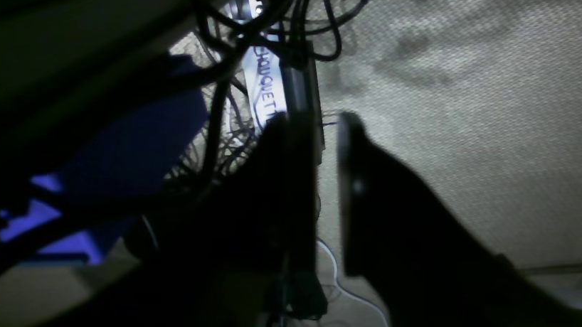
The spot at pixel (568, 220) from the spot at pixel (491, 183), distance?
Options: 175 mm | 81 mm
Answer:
175 mm
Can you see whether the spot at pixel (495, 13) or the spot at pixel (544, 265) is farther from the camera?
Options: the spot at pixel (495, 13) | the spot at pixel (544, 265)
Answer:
the spot at pixel (544, 265)
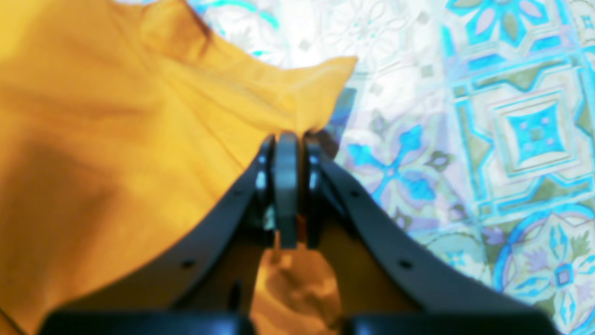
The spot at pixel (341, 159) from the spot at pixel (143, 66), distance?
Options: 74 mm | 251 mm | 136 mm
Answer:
136 mm
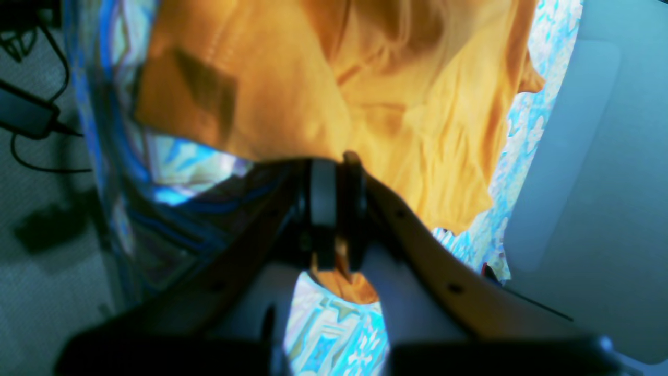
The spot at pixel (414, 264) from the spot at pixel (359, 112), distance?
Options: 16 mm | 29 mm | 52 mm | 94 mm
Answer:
94 mm
